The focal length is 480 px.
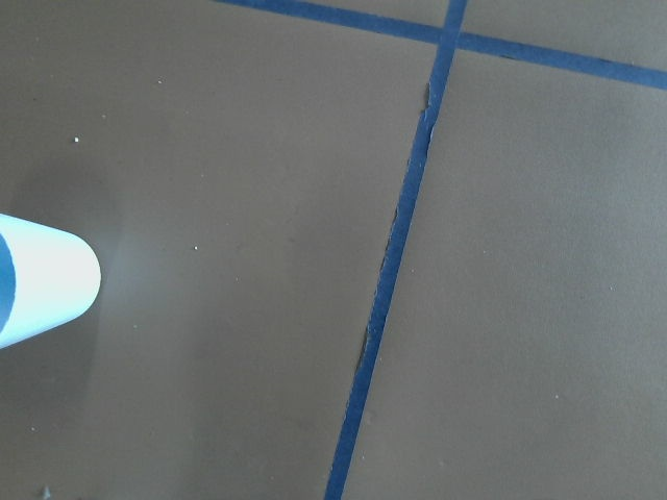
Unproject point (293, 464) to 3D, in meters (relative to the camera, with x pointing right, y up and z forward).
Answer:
(-0.025, -0.130, 0.290)

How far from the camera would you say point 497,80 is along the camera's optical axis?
280mm

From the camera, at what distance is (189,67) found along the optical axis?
30.1 cm

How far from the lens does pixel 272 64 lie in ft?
0.969

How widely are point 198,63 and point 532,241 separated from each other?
0.229 m

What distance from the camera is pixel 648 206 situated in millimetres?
270

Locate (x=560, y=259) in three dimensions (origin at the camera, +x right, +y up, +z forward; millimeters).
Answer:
(128, -7, 275)

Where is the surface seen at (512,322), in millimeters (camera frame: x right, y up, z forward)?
(102, -43, 277)

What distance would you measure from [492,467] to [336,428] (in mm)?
92

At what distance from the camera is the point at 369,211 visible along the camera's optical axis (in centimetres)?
28.7

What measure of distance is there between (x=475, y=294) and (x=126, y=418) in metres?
0.228

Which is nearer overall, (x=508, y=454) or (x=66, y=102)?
(x=508, y=454)

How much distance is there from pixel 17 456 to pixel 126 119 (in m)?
0.229

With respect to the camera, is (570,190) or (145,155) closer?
(570,190)

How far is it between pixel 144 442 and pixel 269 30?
26.7 cm

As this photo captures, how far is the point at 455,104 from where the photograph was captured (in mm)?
283

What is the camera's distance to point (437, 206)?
28.3 centimetres

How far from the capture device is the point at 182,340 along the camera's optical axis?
0.981ft

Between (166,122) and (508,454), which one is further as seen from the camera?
(166,122)

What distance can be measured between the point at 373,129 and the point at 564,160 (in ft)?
0.363

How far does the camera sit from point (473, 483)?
0.278 meters
